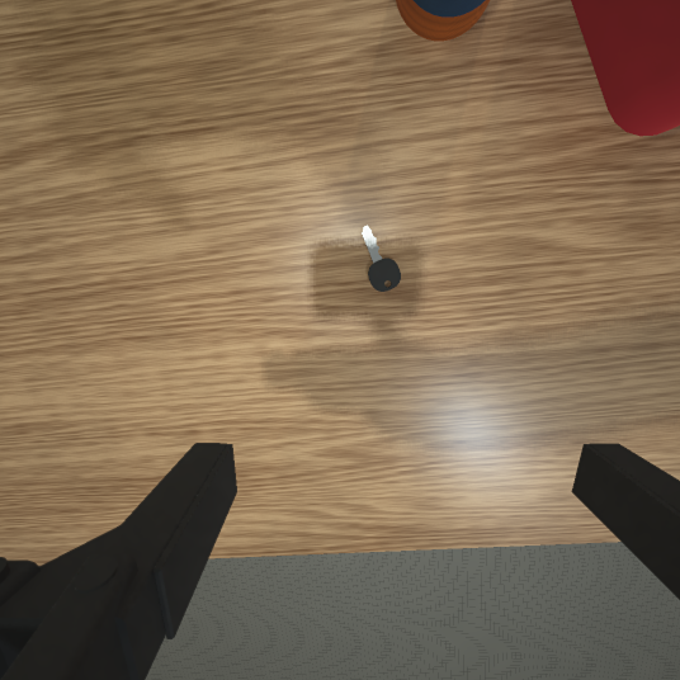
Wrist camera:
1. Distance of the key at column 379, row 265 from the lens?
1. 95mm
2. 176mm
2
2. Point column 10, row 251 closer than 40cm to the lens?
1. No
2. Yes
2
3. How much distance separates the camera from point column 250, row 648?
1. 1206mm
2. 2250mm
1
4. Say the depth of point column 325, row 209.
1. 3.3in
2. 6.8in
2
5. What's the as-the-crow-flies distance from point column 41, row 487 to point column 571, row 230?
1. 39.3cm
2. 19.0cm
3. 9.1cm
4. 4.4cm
1
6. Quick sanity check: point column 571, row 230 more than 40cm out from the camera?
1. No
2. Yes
1
